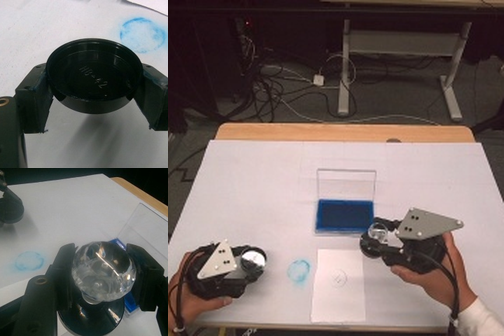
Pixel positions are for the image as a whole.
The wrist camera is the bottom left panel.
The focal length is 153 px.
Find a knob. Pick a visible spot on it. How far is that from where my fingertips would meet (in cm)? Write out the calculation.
Where the fingertips would meet: at (99, 260), depth ≈ 11.2 cm
Knob: at (103, 268), depth ≈ 8.3 cm
Forward = object depth − fingertip depth = 8.3 − 11.2 = -2.9 cm
Right of the fingertips ≈ 0.0 cm
Down from the fingertips ≈ 0.2 cm
Total distance = √(forward² + right² + down²) = √((-2.9)² + 0.0² + 0.2²) = 2.9 cm
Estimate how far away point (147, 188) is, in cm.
141.0
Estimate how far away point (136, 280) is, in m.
0.086
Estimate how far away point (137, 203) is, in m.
0.468
